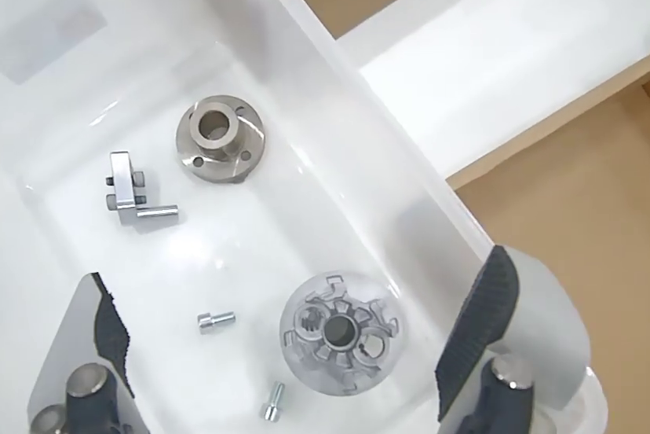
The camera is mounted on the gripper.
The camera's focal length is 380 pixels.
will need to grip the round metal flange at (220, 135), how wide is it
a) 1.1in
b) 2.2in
b)
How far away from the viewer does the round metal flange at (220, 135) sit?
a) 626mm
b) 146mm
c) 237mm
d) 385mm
c)
